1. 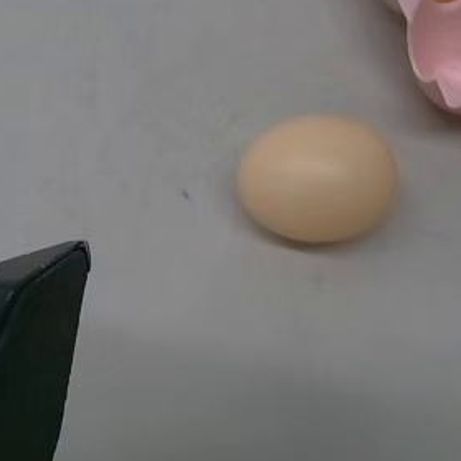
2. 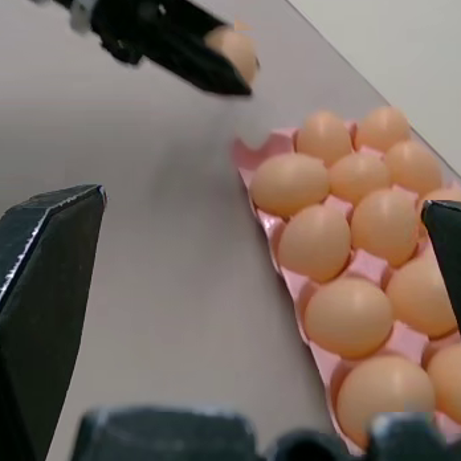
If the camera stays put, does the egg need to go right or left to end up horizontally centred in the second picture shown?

Left.

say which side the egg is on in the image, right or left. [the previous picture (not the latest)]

Right.

